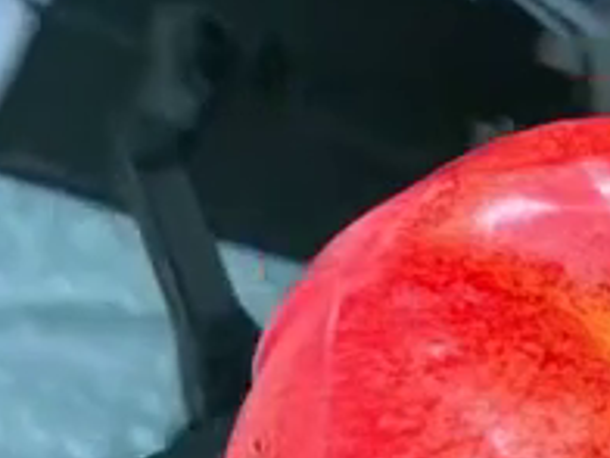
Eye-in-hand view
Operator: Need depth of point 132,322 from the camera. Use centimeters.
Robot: 245.8
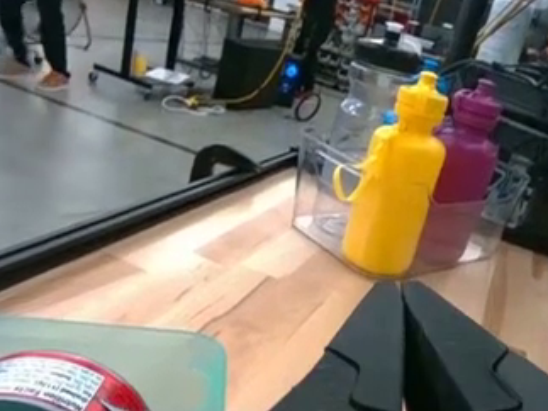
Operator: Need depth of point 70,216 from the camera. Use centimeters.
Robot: 233.0
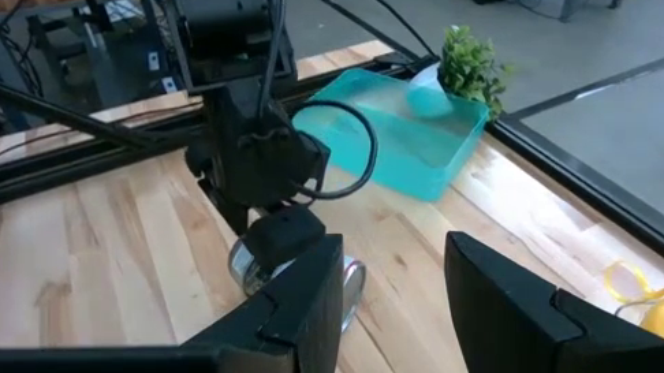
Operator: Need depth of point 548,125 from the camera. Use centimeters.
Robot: 220.5
